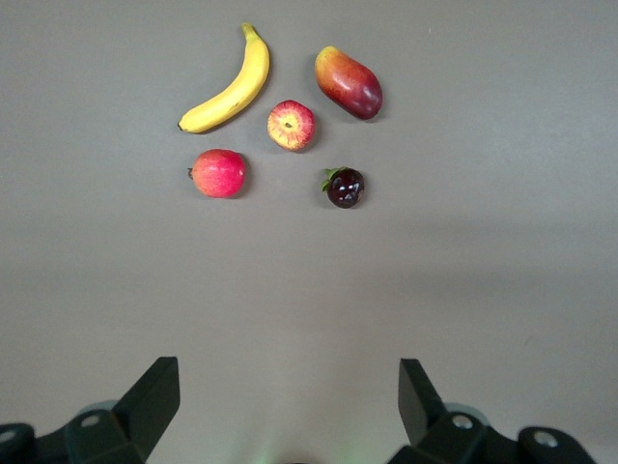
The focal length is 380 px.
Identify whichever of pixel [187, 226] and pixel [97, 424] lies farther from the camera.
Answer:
pixel [187, 226]
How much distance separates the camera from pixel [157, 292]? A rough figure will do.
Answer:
0.67 metres
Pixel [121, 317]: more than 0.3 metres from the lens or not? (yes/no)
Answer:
yes
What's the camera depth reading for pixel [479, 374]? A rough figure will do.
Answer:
0.65 metres
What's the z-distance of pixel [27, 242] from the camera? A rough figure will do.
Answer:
0.67 metres
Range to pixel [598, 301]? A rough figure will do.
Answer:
0.61 metres
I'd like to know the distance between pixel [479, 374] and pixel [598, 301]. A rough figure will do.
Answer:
0.23 metres
